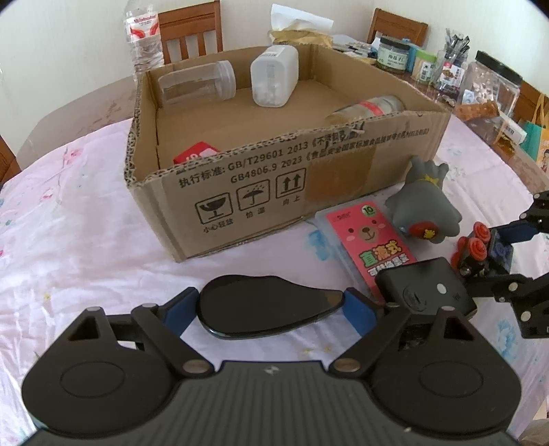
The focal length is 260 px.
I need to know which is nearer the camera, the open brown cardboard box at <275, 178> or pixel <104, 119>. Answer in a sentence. Between pixel <104, 119> and the open brown cardboard box at <275, 178>, the nearer to the camera turns out to be the open brown cardboard box at <275, 178>.
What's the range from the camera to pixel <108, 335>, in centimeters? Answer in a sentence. The camera is separated from pixel <108, 335> by 6.7 centimeters.
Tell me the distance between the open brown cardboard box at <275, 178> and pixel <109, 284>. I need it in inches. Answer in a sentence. The direct distance between the open brown cardboard box at <275, 178> and pixel <109, 284> works out to 5.4 inches.
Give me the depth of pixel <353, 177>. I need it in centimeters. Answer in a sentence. The camera is separated from pixel <353, 177> by 17.3 centimeters.
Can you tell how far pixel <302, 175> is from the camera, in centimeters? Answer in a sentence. The estimated depth of pixel <302, 175> from the camera is 15.1 centimeters.
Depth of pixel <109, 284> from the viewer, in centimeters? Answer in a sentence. Seen from the camera, pixel <109, 284> lies at a depth of 15.5 centimeters.
